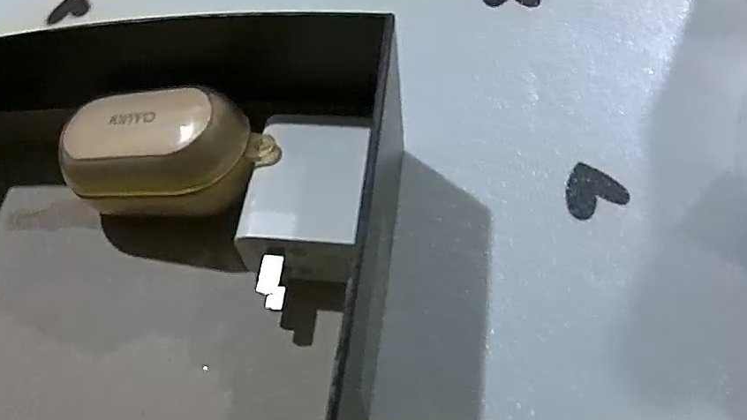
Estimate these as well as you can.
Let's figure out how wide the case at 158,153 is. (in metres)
0.044 metres
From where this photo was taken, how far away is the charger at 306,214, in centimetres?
20.1 centimetres
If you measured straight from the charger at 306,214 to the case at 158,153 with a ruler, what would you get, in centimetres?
5.2 centimetres
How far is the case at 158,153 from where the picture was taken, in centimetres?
20.1 centimetres
